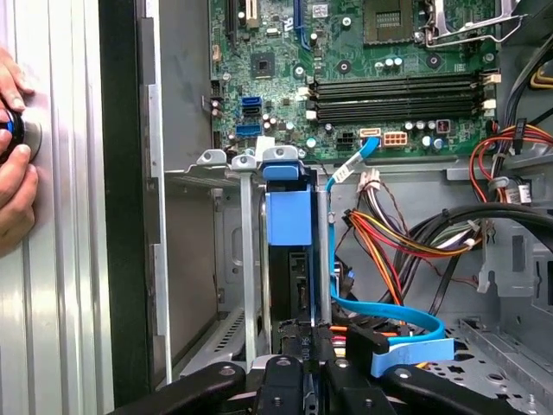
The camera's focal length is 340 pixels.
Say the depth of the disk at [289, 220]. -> 16.6 centimeters, roughly.
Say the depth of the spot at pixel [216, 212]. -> 33.0 centimeters, roughly.
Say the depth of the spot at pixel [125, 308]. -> 16.0 centimeters, roughly.
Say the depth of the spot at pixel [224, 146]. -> 31.2 centimeters, roughly.
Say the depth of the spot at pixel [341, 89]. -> 29.4 centimeters, roughly.
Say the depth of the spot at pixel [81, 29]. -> 34.7 centimeters, roughly.
